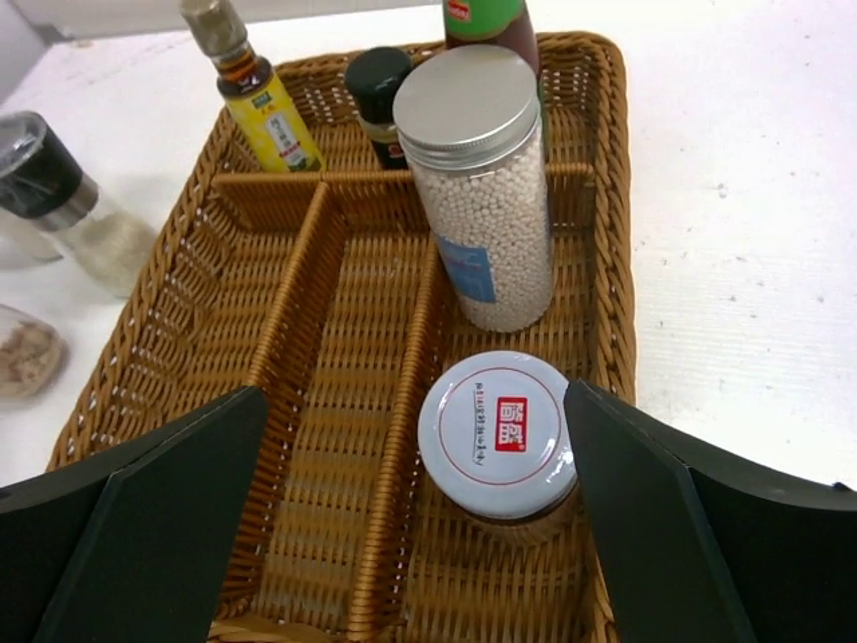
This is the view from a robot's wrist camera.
Along the gripper's pointing direction, the yellow-label bottle at 255,87 lies ahead of the fingertips by 239mm.
The left-right offset of the white-lidded jar at 500,432 with respect to the end effector is 30mm to the right.
Counting only the direction the gripper points, the small dark bottle at 382,87 is ahead of the jaw tips by 208mm.
For alignment with the green bottle at 489,19, the direction of travel is right.
From the end effector fingertips to the wicker tray at 173,288 it is 261mm.
